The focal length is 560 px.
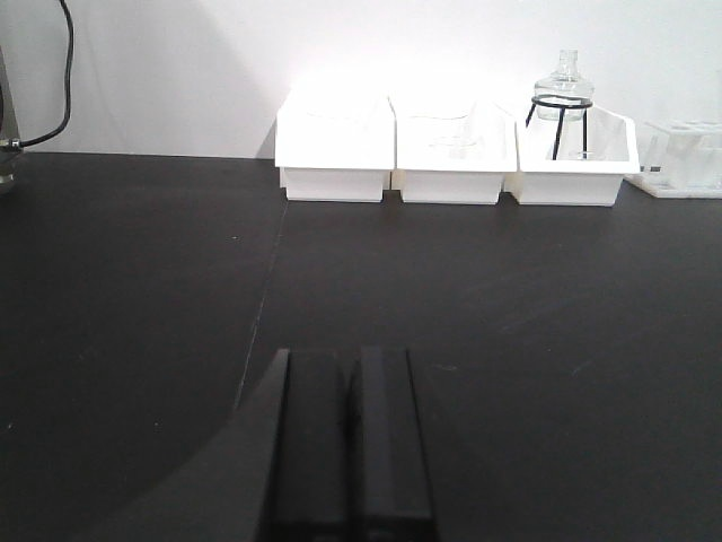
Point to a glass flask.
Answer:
(562, 90)

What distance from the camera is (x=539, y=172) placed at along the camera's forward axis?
2.302 ft

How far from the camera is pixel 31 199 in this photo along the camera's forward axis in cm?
70.4

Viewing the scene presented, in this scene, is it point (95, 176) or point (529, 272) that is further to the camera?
point (95, 176)

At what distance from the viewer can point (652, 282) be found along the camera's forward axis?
545 millimetres

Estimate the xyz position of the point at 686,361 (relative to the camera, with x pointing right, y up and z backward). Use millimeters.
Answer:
(257, -87, -425)

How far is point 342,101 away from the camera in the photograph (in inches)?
34.19

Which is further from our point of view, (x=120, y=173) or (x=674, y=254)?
(x=120, y=173)

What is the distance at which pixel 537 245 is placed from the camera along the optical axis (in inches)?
24.31

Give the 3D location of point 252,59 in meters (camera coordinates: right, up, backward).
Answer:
(-0.143, 0.283, -0.845)

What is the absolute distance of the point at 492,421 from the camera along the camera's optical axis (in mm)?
359

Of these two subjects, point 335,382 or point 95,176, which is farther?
point 95,176

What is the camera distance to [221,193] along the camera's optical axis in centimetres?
74.9

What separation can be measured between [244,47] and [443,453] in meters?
0.840

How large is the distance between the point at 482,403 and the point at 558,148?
1.642 ft

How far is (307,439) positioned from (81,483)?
274 millimetres

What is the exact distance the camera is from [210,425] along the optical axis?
348 millimetres

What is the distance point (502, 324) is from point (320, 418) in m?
0.399
